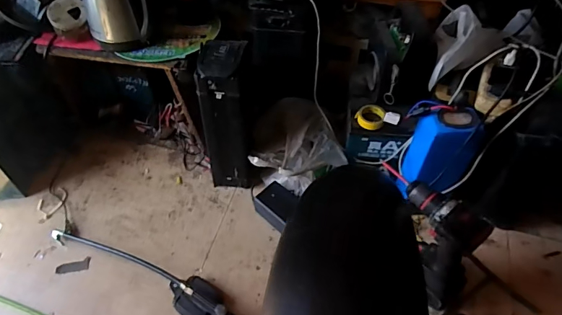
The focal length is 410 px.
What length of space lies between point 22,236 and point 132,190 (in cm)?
26.3

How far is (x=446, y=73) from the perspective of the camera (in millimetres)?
835

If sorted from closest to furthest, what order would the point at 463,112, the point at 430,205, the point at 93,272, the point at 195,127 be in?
the point at 430,205
the point at 463,112
the point at 93,272
the point at 195,127

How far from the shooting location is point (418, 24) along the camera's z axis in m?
0.774

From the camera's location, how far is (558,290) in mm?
851

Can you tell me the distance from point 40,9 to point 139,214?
0.548m

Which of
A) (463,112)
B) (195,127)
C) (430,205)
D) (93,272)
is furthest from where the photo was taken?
(195,127)

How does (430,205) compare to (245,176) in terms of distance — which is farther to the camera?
(245,176)

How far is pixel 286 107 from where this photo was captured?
0.940 meters

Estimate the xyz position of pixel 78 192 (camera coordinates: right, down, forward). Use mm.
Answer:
(-510, 89, 991)

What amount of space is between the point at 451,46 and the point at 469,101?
0.377ft

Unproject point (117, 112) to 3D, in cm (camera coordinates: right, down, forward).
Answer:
(-45.5, -12.7, 109.6)

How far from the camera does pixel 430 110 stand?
77.7cm

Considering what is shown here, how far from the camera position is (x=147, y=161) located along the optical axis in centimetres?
105.9

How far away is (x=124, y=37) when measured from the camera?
88.6cm

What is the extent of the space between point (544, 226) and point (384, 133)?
0.401m

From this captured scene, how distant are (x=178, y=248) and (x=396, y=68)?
1.947ft

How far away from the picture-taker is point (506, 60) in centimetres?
78.1

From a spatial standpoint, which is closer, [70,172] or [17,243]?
[17,243]

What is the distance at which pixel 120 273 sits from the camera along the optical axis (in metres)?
0.859

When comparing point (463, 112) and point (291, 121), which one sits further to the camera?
point (291, 121)

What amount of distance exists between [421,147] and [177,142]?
2.007 feet

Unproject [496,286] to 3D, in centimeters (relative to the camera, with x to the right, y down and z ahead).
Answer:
(41.9, 25.2, 85.8)
